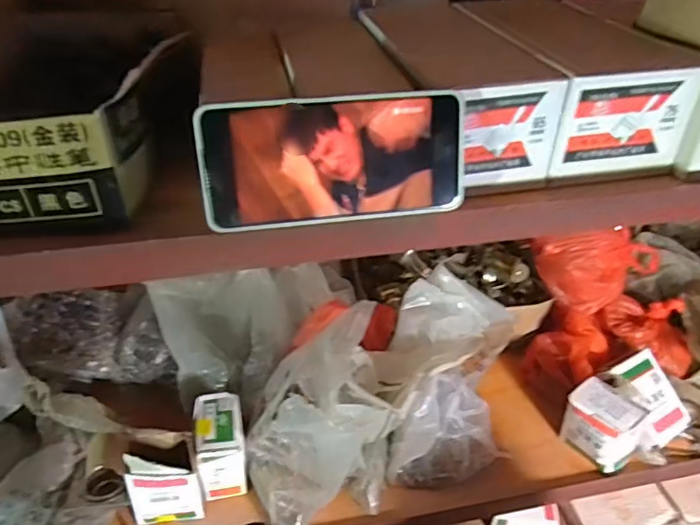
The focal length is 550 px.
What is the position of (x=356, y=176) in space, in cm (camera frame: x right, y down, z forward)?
(0.4, -5.5, 34.9)

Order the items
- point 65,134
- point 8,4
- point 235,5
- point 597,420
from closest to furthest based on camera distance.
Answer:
point 65,134 → point 8,4 → point 235,5 → point 597,420

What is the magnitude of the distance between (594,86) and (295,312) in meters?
0.461

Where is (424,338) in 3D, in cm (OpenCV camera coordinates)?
(8.8, 9.0, 64.3)

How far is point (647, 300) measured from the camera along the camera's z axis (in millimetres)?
804

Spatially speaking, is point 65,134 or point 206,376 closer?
point 65,134

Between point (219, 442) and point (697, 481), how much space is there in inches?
28.63

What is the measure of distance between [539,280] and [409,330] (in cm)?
28.5

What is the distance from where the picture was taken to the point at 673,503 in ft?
2.595

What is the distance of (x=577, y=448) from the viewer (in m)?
0.683

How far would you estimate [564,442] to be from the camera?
2.289 feet

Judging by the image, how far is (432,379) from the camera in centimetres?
58.6

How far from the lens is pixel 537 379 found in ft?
2.516

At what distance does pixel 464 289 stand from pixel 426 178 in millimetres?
291

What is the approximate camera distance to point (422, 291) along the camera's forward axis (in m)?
0.629

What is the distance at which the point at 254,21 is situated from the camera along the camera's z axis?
51.5 cm

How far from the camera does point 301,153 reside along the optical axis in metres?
0.339

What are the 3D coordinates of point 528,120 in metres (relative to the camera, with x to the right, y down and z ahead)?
(0.124, -0.099, 0.380)

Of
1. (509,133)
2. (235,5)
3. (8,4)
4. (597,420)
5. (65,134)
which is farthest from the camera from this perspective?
(597,420)

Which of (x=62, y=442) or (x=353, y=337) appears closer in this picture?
(x=353, y=337)

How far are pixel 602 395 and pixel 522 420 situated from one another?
0.122 m

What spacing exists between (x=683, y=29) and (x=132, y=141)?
17.05 inches

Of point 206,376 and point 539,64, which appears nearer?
point 539,64
